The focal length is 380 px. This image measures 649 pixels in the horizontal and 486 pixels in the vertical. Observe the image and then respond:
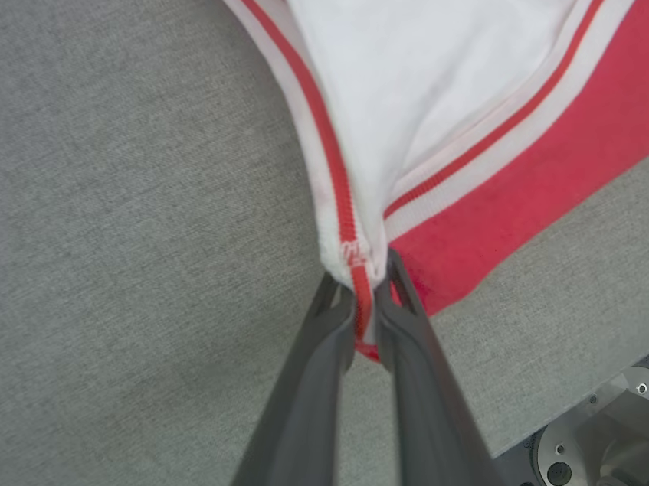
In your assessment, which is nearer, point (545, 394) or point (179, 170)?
point (179, 170)

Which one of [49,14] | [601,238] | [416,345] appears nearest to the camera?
[416,345]

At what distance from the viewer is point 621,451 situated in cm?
34.3

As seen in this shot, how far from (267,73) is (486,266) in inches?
4.72

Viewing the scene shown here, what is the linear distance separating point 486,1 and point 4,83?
188 millimetres

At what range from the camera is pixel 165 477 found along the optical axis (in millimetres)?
155

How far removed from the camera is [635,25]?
15.0cm

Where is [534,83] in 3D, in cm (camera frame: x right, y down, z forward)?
(8.8, -6.7, 14.8)

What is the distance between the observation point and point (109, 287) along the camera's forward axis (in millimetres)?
146

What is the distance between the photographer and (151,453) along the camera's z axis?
15.4cm

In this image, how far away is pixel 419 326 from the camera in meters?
0.08

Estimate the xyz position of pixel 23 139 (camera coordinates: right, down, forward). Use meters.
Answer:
(-0.110, -0.038, 0.140)

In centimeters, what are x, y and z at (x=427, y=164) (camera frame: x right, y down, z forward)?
(4.1, -3.1, 14.5)

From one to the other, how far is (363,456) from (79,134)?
17.4 centimetres

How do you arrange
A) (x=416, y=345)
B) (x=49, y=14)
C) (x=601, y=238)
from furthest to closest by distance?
(x=601, y=238) > (x=49, y=14) > (x=416, y=345)

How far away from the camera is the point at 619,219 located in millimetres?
164

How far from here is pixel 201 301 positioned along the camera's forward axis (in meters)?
0.15

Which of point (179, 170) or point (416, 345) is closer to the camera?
point (416, 345)

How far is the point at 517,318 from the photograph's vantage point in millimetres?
164

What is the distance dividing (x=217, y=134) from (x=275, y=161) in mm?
24

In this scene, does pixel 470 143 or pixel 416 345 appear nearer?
pixel 416 345

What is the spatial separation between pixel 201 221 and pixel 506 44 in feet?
0.46

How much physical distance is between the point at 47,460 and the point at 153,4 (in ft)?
0.59
